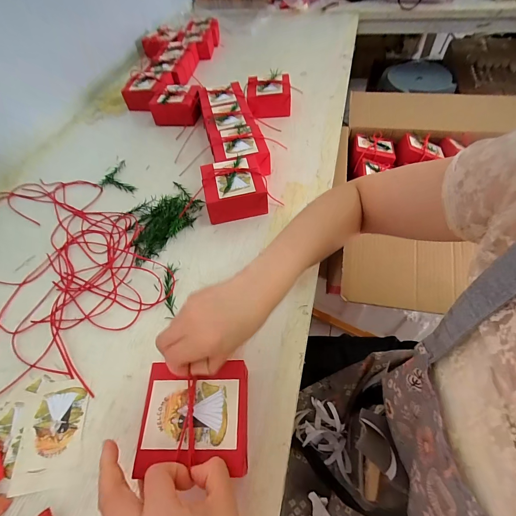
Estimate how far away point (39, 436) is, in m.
0.316
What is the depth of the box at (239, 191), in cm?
48.7
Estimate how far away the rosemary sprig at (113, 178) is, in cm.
56.9
